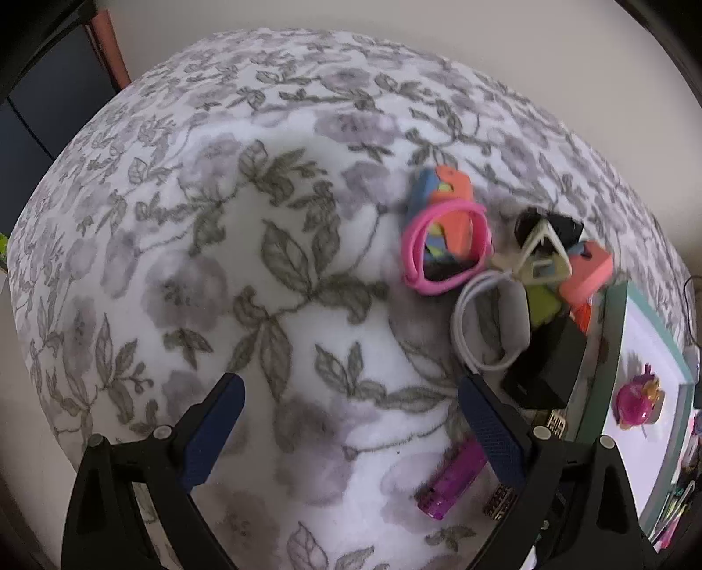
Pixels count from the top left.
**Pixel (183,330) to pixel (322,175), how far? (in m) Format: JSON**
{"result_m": 0.145}

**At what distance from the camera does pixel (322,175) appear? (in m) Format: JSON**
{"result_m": 0.184}

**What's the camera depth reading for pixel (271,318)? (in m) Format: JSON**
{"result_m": 0.153}

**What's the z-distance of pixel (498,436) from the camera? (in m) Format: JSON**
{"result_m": 0.072}

